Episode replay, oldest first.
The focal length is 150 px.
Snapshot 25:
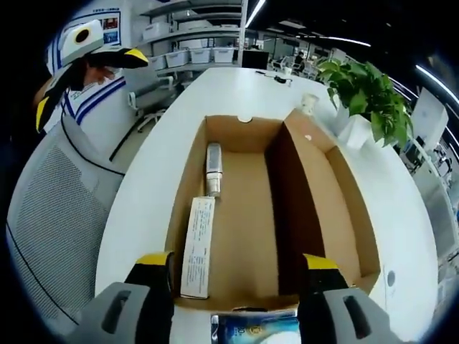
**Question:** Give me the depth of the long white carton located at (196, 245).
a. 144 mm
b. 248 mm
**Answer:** a

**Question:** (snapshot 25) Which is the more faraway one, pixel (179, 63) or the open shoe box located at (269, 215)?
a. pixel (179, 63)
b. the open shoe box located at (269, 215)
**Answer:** a

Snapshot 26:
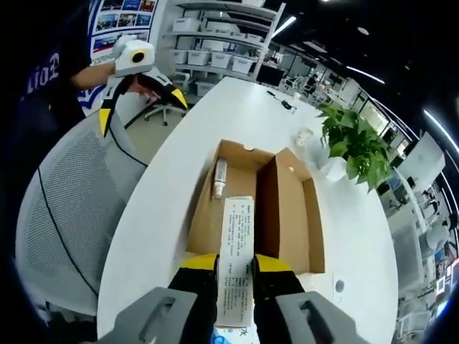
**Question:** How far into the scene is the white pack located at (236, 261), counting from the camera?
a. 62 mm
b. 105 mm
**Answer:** b

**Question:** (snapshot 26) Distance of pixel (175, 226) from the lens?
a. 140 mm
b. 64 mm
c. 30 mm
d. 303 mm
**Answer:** d

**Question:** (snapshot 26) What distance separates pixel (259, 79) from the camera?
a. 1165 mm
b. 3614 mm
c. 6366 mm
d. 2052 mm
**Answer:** d

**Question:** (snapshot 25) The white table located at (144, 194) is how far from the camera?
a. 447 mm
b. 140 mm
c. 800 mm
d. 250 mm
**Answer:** d

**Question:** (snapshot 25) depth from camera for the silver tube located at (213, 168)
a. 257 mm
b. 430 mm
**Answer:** a

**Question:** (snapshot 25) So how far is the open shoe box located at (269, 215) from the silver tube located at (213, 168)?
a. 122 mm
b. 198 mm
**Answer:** a

